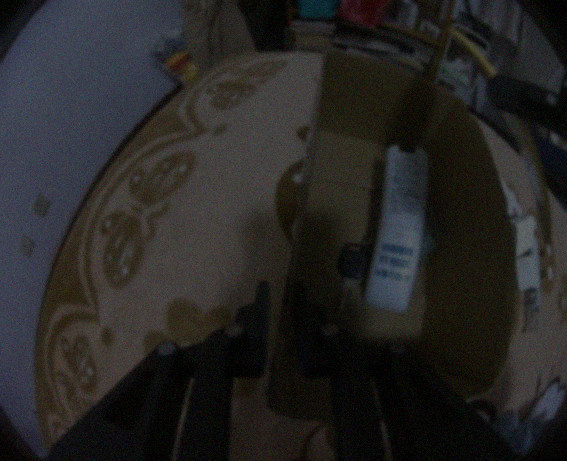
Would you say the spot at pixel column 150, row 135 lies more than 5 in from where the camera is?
yes
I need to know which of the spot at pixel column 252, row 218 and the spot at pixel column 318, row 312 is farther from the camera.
the spot at pixel column 252, row 218
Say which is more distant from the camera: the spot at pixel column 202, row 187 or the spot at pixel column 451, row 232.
the spot at pixel column 202, row 187
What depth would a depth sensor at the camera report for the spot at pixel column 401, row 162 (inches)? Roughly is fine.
roughly 6 in
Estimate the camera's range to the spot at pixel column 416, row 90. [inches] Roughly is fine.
roughly 6 in
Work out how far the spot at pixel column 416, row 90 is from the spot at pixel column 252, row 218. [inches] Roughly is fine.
roughly 8 in
